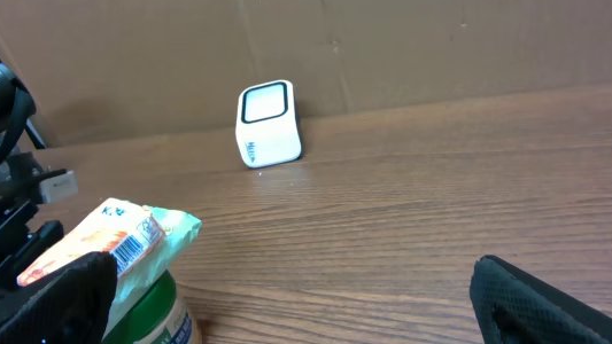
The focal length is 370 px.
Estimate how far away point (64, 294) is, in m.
0.08
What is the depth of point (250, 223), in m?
0.44
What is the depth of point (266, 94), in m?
0.59
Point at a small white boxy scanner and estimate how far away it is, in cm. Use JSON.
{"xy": [266, 130], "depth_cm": 53.0}
